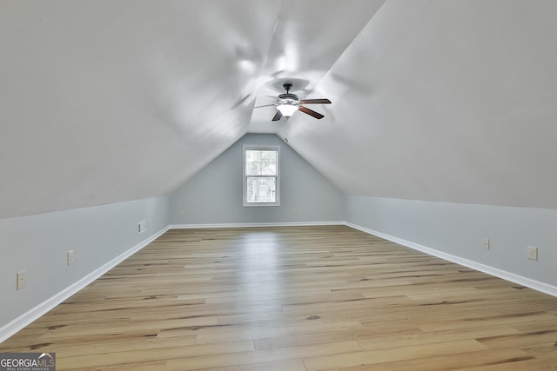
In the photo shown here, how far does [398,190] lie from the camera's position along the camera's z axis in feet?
13.7

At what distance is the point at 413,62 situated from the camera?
6.57 feet

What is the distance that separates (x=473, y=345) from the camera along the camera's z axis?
5.07ft

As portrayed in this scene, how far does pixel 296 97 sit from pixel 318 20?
121cm

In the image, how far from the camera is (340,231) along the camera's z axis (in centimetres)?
563

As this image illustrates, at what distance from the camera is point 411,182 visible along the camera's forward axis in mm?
3611

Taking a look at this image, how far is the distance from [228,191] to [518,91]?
5303 millimetres

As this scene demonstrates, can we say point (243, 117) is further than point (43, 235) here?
Yes

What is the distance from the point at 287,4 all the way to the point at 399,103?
1331mm

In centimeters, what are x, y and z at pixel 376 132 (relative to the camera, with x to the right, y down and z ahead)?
(116, -63, 313)

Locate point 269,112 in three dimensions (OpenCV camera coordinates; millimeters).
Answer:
(-157, -1254, 4516)

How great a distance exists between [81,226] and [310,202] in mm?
4815

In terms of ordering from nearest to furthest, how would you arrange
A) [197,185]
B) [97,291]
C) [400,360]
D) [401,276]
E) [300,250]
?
1. [400,360]
2. [97,291]
3. [401,276]
4. [300,250]
5. [197,185]

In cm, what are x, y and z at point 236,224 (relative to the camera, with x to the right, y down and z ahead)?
(-99, 92, 618)

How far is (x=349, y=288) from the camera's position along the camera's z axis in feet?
8.08

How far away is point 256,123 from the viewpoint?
5.34 metres

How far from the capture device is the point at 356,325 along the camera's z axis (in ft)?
5.86

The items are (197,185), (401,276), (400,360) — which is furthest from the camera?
(197,185)

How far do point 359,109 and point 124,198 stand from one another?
303 centimetres

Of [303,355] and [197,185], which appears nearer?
[303,355]

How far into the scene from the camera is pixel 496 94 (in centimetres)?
172

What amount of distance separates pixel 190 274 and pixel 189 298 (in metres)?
0.64
